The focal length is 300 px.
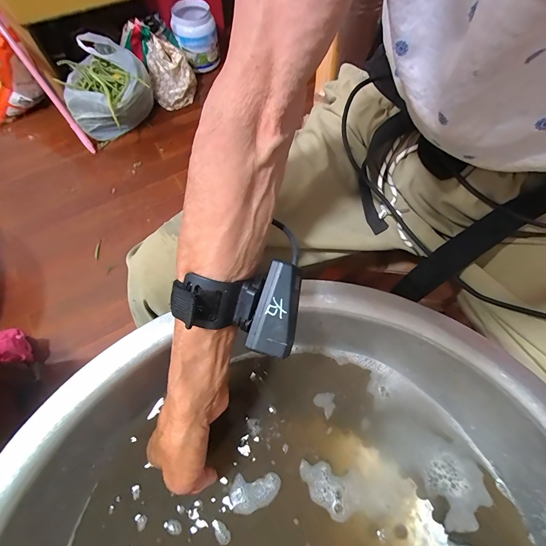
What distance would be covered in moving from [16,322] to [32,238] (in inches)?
8.22

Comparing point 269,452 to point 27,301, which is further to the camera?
point 27,301

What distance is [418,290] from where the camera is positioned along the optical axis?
0.339m

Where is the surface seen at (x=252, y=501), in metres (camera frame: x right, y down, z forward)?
(-0.018, 0.203, 0.265)

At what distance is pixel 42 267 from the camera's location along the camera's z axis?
2.319ft

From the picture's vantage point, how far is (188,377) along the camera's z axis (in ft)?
0.697

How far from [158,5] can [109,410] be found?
3.741 feet

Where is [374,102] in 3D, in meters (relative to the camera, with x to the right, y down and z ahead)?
(0.119, -0.201, 0.352)

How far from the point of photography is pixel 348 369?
1.023 feet

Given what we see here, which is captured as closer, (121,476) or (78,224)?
(121,476)

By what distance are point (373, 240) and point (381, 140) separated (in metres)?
0.111

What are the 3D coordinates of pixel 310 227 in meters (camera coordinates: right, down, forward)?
(0.039, -0.047, 0.307)

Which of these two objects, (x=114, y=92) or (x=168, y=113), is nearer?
(x=114, y=92)

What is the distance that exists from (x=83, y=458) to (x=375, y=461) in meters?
0.257

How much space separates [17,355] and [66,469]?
50.4 centimetres

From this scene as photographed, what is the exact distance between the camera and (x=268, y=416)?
0.295 m

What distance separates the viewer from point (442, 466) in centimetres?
28.1

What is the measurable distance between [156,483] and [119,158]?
87.1cm

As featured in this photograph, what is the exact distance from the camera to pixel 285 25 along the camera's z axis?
15.3 cm

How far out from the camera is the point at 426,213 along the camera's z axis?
0.350 m

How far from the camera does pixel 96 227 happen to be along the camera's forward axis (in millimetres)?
766

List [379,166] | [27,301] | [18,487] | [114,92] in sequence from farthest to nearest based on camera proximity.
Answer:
[114,92], [27,301], [379,166], [18,487]

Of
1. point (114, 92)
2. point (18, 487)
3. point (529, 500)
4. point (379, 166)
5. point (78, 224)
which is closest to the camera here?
point (18, 487)
